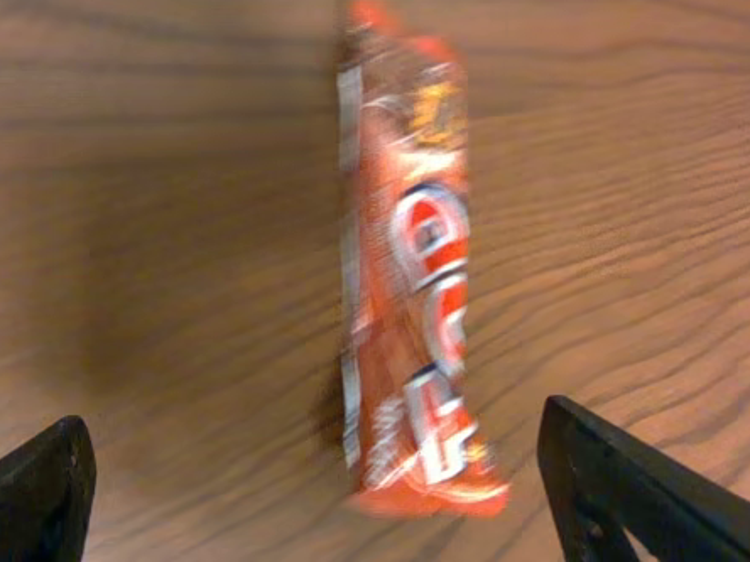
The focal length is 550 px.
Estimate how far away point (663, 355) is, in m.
0.231
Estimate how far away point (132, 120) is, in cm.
18.1
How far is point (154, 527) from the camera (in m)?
0.160
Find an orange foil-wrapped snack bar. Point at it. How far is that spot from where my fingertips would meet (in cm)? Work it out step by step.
Where the fingertips would meet: pixel (299, 457), depth ≈ 9.5 cm
Orange foil-wrapped snack bar: pixel (416, 275), depth ≈ 17.2 cm
Ahead = object depth − fingertip depth = 17.2 − 9.5 = 7.7 cm
Right of the fingertips ≈ 3.6 cm
Down from the fingertips ≈ -2.9 cm
Straight-line distance = √(ahead² + right² + down²) = √(7.7² + 3.6² + (-2.9)²) = 9.0 cm
